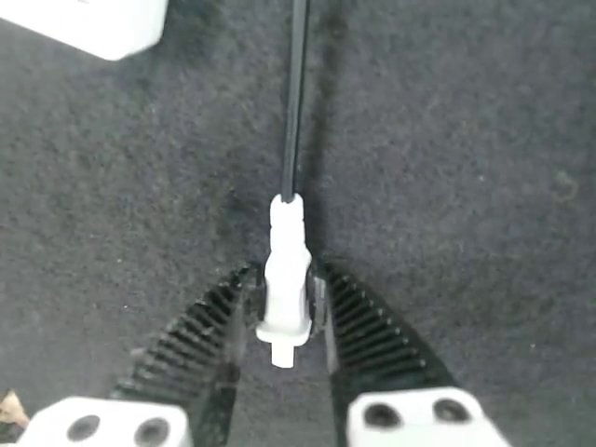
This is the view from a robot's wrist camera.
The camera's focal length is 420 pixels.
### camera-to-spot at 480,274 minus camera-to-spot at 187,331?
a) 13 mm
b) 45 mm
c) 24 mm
c

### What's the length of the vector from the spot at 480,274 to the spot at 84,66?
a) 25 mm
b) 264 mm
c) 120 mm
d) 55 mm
c

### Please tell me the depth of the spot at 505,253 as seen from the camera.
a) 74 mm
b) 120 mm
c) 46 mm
b

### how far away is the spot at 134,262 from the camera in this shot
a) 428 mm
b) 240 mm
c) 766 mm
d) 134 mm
d

